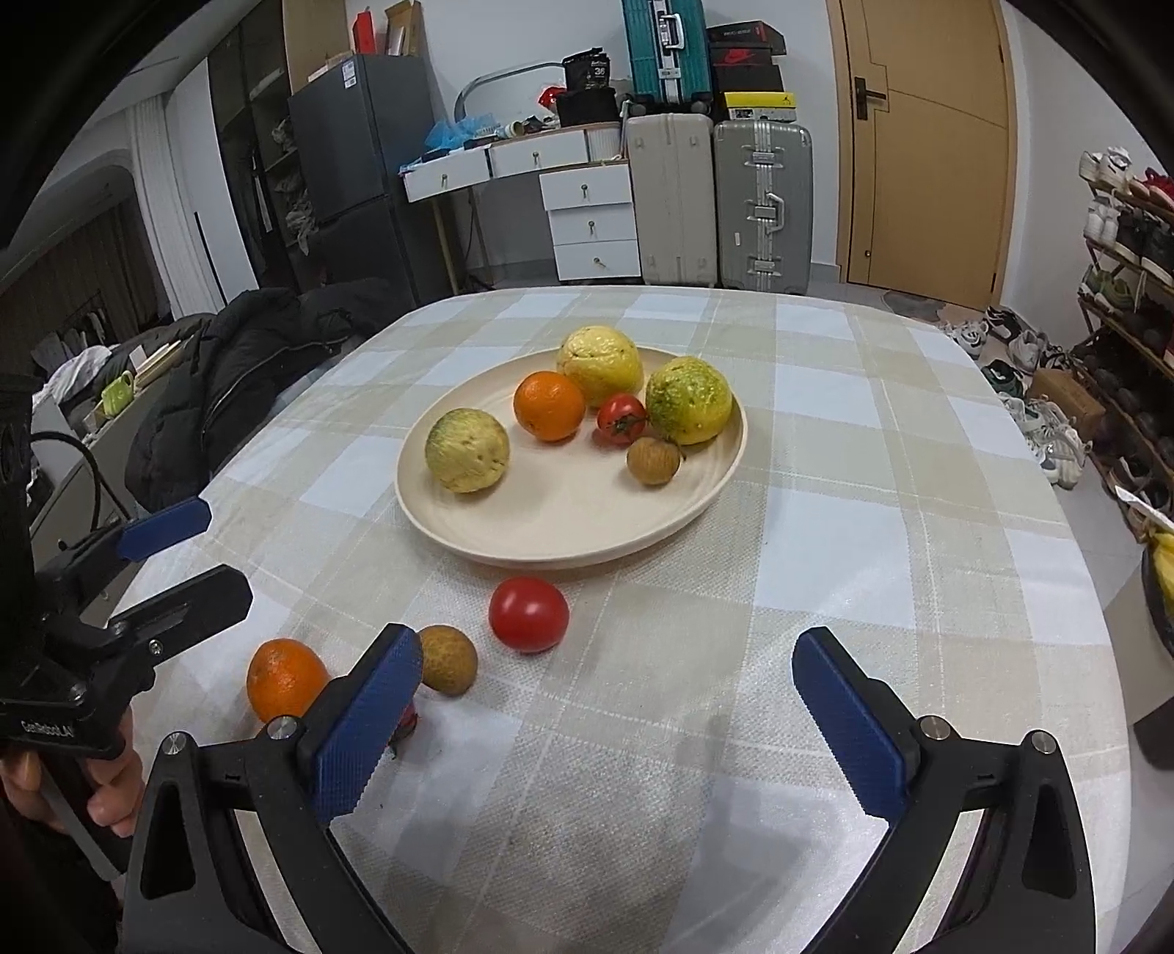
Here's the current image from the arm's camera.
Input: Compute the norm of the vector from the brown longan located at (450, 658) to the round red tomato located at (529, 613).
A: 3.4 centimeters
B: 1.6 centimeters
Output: A
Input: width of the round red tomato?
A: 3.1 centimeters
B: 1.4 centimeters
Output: A
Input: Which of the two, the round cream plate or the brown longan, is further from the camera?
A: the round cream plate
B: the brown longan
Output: A
